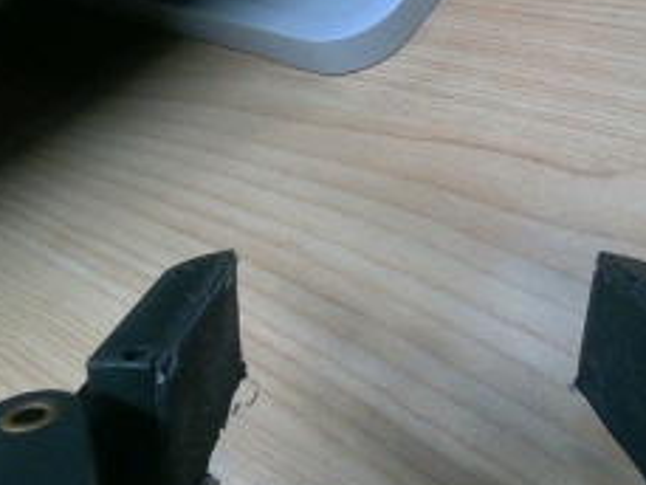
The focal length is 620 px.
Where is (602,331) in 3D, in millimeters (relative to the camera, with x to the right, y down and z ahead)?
(42, 13, 90)

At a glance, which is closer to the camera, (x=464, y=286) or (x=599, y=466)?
(x=599, y=466)

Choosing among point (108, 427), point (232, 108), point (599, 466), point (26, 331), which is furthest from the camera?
point (232, 108)

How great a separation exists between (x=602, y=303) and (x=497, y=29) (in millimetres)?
108

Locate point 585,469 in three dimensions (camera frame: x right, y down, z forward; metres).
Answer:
(0.048, 0.041, 0.107)

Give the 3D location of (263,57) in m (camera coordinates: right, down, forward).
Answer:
(-0.018, -0.058, 0.197)

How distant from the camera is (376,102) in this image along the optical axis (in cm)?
17.2

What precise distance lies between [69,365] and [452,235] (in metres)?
0.101

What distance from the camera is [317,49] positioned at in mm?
179

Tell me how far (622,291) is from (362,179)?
85 millimetres

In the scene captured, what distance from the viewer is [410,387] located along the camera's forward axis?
0.412ft

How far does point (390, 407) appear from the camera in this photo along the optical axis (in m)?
0.125

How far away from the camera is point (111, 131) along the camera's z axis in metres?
0.202

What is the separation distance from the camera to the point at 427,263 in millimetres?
140

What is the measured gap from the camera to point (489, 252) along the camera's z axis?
0.448 ft

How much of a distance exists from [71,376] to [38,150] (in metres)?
0.090

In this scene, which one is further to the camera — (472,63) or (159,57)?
(159,57)

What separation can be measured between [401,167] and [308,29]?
5.4 cm

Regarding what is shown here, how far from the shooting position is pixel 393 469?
118mm

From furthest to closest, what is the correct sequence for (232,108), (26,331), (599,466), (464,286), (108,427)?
(232,108) → (26,331) → (464,286) → (599,466) → (108,427)

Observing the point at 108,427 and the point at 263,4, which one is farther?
the point at 263,4

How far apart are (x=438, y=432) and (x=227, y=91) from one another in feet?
0.412

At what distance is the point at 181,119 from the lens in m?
0.195
